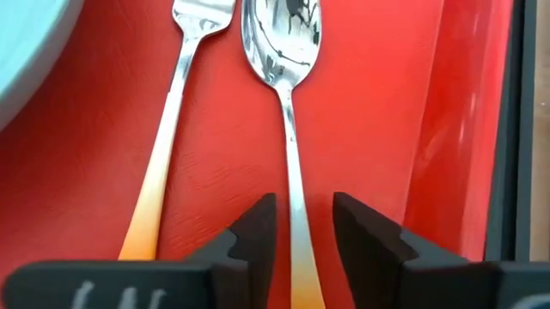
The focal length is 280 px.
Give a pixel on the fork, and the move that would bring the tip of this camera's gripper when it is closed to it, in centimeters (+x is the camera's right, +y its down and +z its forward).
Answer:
(173, 121), offset (-5.0, -3.2, -0.3)

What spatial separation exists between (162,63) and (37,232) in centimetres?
7.7

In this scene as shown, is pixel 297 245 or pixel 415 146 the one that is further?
pixel 415 146

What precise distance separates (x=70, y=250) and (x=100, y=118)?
0.05 m

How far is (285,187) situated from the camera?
0.11 metres

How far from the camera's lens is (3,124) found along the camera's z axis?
7.4cm

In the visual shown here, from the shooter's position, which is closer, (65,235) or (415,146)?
(65,235)

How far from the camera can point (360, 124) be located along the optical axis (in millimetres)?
124

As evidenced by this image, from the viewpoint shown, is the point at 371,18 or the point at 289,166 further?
the point at 371,18

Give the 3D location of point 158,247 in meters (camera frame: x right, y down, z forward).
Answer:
(-0.043, 0.033, 0.100)

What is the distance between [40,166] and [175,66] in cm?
6.1

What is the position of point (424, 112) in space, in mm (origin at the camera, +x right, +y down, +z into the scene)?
(69, -20, 129)

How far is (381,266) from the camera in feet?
0.22

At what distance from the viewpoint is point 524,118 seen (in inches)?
4.96

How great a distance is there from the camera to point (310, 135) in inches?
4.61

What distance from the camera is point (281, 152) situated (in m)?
0.11

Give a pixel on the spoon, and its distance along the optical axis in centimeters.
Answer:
(288, 103), 11.6 centimeters

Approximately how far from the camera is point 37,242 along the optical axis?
9.5cm

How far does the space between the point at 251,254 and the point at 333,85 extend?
0.294 ft
